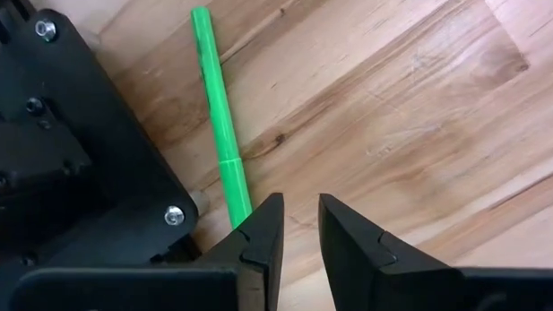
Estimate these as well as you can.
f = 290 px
nearer the camera, the spot at (74, 30) or the spot at (61, 222) = spot at (61, 222)
the spot at (19, 104) distance from lens (mm) = 141
camera depth of the spot at (115, 47) (mm) = 158
distance from camera to the spot at (463, 100) (mm) = 129
distance the spot at (74, 30) to the spot at (453, 113) (mm) = 181
